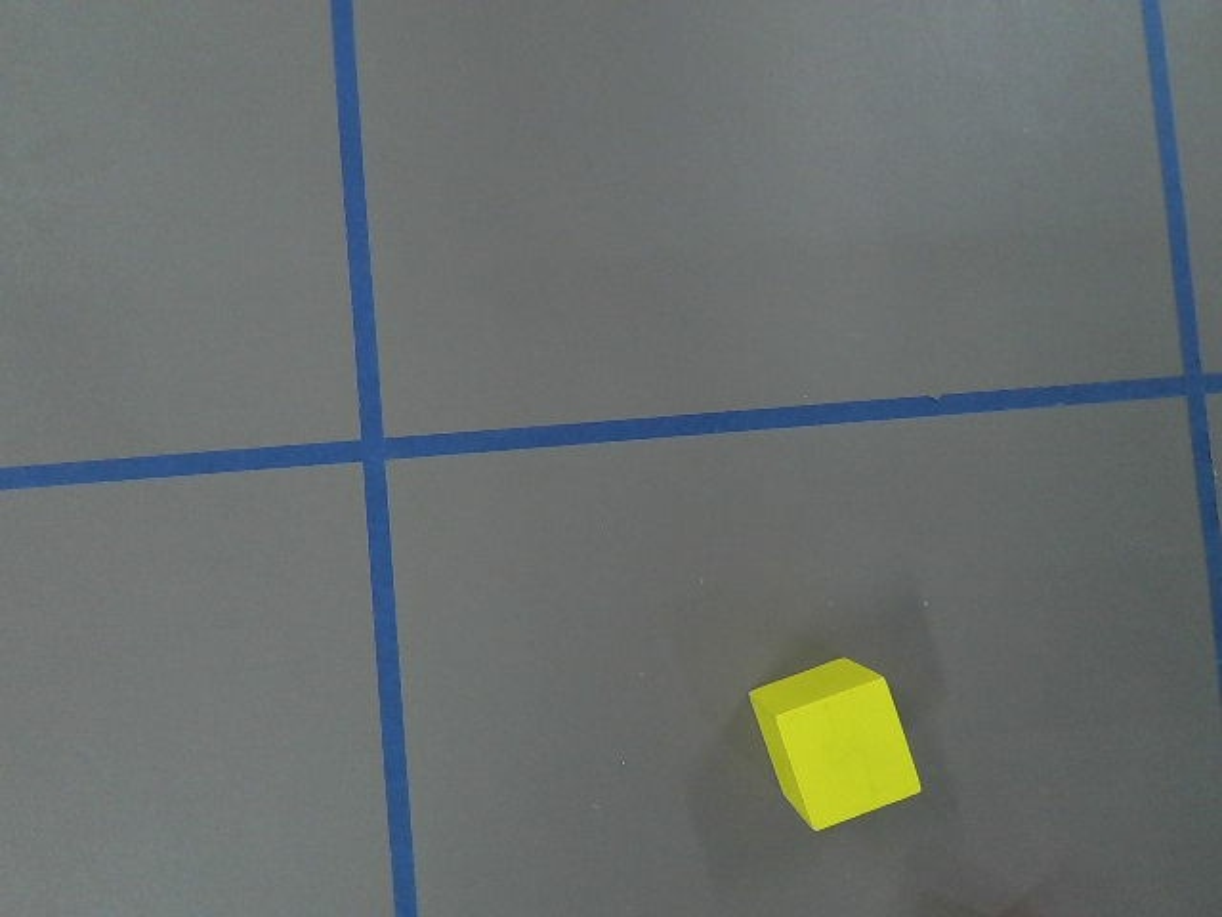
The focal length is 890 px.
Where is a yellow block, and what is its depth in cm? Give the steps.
Pixel: (829, 721)
Opposite edges: (810, 670), (861, 812)
Apparent size = √((861 − 810)² + (812 − 670)²) = 151 px
Physical size ≈ 6.3 cm
Depth = focal length × physical size ÷ apparent size = 890 × 6.3 ÷ 151 = 37.1 cm
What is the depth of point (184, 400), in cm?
39.8
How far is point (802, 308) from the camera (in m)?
0.42
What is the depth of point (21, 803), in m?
0.39
